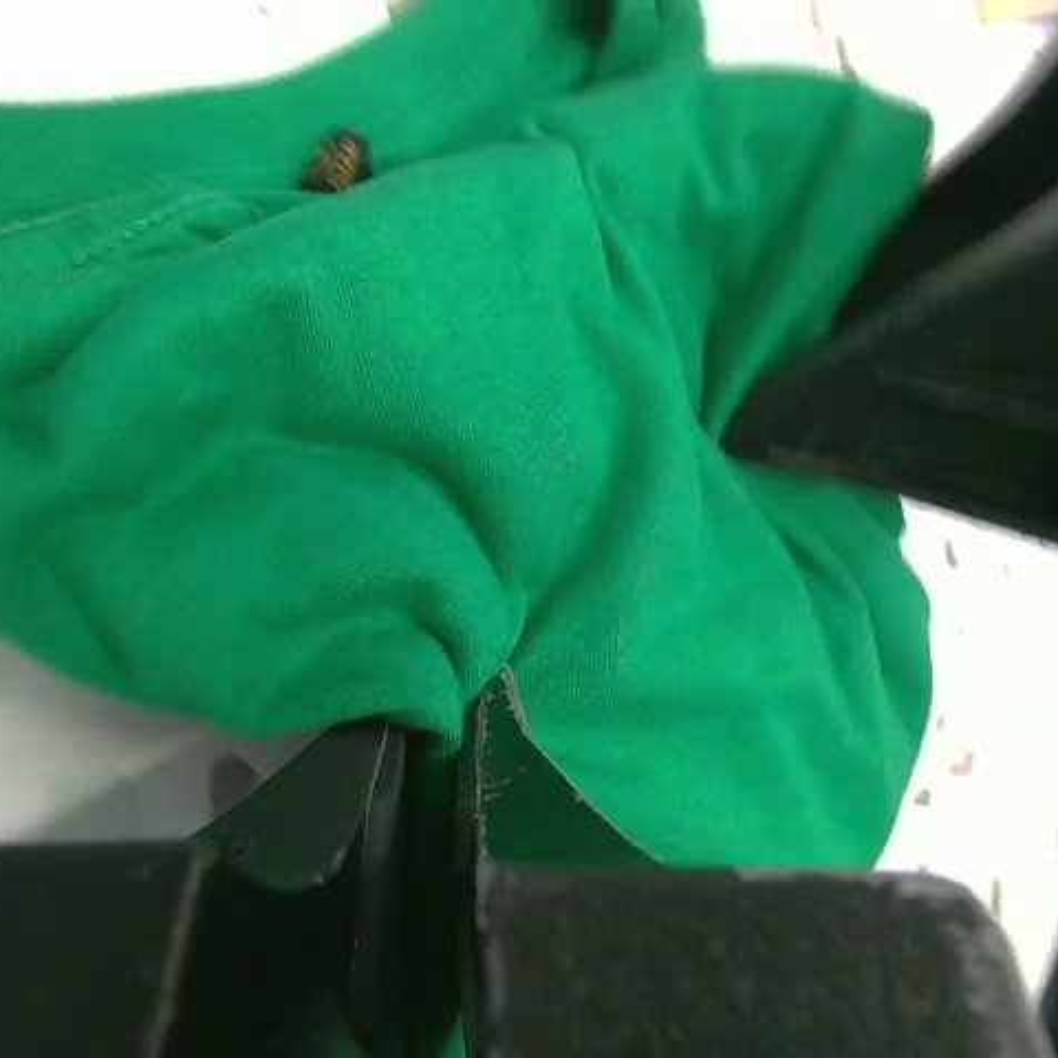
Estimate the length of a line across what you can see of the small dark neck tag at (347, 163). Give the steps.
True size ≈ 1.0 cm
Endpoints: (311, 163), (369, 163)
Apparent size = 369 - 311 = 58 px
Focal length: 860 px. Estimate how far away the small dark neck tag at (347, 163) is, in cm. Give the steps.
Distance from the camera = focal length · true size / apparent size = 860 · 1.0 / 58 = 14.8 cm
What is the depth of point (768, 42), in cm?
27.0
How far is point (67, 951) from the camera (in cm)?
3.1
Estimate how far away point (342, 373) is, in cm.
11.6
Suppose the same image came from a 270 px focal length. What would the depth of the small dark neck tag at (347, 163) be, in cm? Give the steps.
Distance from the camera = focal length · true size / apparent size = 270 · 1.0 / 58 = 4.7 cm
